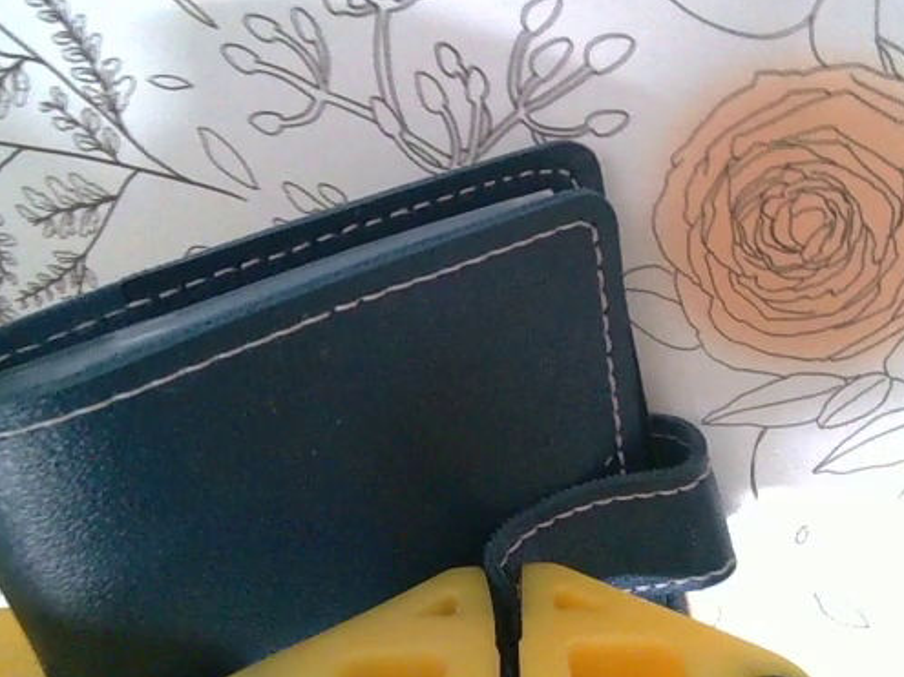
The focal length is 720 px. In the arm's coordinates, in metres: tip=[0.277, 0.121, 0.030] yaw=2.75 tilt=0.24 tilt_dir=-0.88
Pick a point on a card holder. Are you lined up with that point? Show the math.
Card holder: at (229, 447)
Spot straight below the gripper: (536, 505)
Gap right in the picture ≈ -0.027 m
Gap up in the picture ≈ 0.029 m
Picture right, in the arm's axes = (cos(yaw), sin(yaw)) = (cos(2.75), sin(2.75)) = (-0.924, 0.382)
Picture up, in the arm's axes = (-sin(yaw), cos(yaw)) = (-0.382, -0.924)
Move = gap right × picture right + gap up × picture up = -0.027 × (-0.924, 0.382) + 0.029 × (-0.382, -0.924) = (0.014, -0.037) m
Target = tip + move = (0.277, 0.121) + (0.014, -0.037) = (0.291, 0.084) m
Distance to move = √(0.014² + (-0.037)²) = 0.040 m
Lined up (within 0.02 m)? 0.040 ≥ 0.02, so no
